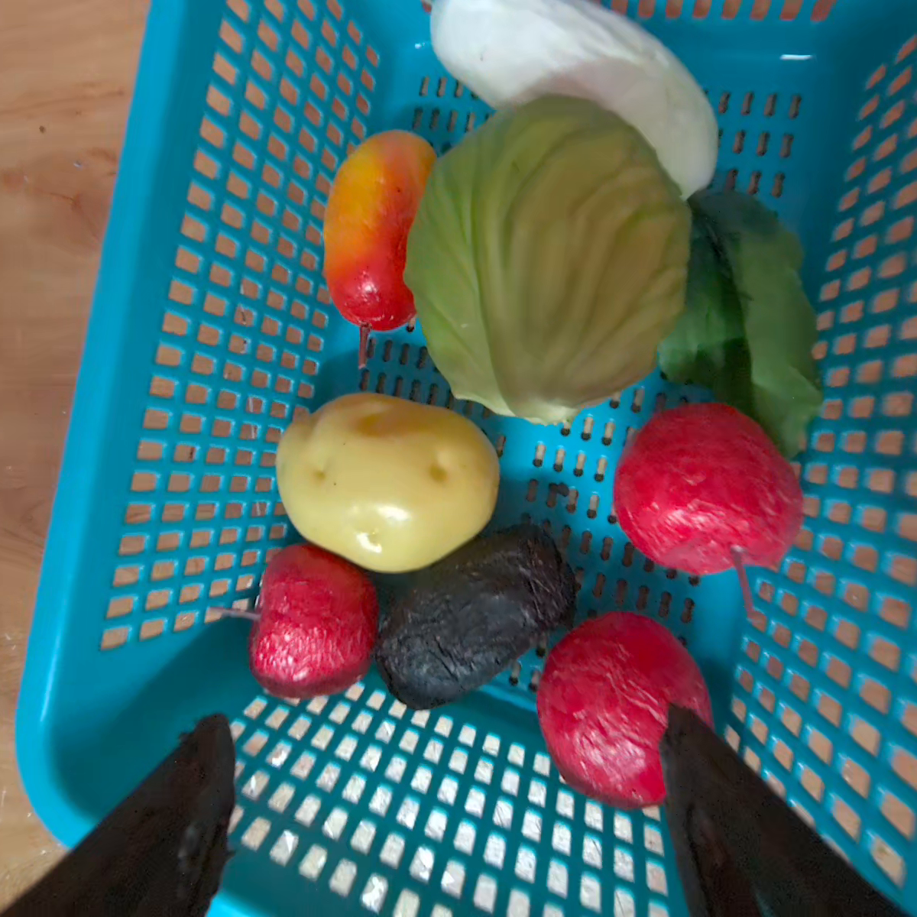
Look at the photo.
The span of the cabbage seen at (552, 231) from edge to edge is 8.8 centimeters.
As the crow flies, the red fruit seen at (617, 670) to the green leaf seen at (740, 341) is 12.6 centimeters.
